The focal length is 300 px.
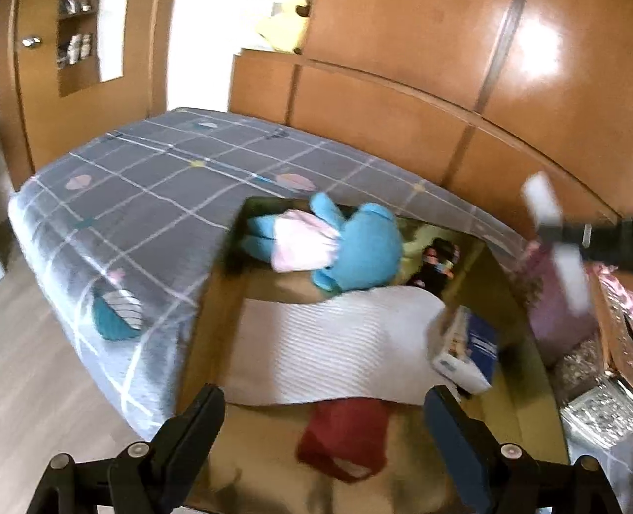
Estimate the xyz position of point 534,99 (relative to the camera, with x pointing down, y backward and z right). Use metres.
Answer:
(-0.299, -0.375, 0.373)

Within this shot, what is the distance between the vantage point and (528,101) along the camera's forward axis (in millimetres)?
385

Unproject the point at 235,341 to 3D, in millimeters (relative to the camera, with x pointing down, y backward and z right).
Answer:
(65, -224, -64)

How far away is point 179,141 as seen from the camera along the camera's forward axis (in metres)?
0.521

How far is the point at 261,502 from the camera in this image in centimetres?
13.8

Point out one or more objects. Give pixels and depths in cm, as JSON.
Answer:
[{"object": "white cloth", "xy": [326, 346], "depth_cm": 20.8}, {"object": "purple box", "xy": [558, 306], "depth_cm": 20.2}, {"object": "gold tray", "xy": [499, 286], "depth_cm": 27.9}, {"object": "tissue packet", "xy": [474, 350], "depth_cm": 21.7}, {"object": "blue plush", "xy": [366, 251], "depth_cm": 24.6}, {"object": "red cloth", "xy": [345, 433], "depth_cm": 15.1}]

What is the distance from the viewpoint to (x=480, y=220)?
46.8 centimetres

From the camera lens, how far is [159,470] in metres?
0.055

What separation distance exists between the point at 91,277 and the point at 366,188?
392 millimetres

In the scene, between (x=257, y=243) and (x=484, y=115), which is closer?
(x=257, y=243)

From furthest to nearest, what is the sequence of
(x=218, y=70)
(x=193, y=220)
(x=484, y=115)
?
(x=218, y=70) > (x=484, y=115) > (x=193, y=220)

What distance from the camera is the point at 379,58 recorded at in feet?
1.626

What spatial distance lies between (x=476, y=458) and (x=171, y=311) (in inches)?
9.60

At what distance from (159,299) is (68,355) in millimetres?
783

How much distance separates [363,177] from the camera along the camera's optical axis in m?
0.491

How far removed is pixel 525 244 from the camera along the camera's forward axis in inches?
17.82

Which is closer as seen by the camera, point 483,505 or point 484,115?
point 483,505

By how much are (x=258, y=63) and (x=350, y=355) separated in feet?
2.422
